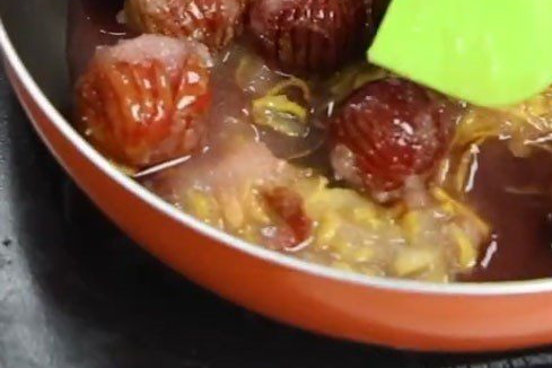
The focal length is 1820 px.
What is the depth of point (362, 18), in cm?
54.8
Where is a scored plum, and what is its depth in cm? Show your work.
Pixel: (146, 99)
Edges: (86, 137), (210, 59)
Size in the image = sqrt((210 - 86)**2 + (137 - 59)**2) = 146 px
Real size ~ 4.1 cm
Depth = focal length * real size / size in the image = 1820 * 4.1 / 146 = 51.1 cm
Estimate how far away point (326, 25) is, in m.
0.538
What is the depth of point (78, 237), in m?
0.505
